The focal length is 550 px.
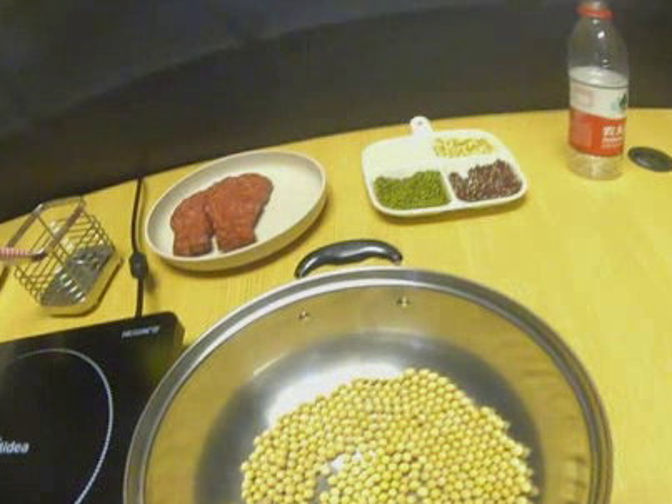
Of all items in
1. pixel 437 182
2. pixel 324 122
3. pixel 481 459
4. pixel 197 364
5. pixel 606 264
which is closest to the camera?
pixel 481 459

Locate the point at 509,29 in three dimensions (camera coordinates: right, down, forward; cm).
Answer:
(21.7, -32.3, 58.8)

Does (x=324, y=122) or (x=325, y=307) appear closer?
(x=325, y=307)

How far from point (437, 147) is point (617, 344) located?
33.6 centimetres

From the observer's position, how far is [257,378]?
35.3 cm

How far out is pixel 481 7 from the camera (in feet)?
1.873

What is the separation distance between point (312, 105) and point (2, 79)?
41.0 centimetres

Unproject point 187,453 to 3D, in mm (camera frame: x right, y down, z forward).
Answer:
(-92, 141, 304)

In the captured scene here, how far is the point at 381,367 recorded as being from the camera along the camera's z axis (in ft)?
1.165

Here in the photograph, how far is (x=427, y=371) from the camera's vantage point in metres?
0.345

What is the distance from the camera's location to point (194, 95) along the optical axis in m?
0.653

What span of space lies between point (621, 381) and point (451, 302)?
0.490 ft

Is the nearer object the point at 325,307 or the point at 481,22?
the point at 325,307

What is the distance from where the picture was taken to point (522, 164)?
58.2 cm

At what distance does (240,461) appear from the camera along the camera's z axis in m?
0.318

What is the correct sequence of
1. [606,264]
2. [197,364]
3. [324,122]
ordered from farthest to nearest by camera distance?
[324,122] > [606,264] > [197,364]

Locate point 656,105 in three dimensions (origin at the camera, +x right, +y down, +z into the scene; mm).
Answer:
(457, -270, 648)

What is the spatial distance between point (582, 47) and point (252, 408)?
47.5cm

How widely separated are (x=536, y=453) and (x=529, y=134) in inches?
19.01

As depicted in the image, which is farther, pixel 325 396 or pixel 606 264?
pixel 606 264

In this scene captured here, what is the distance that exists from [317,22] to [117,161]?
35.0 centimetres

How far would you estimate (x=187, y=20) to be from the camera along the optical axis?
0.577m

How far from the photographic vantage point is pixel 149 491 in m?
0.266
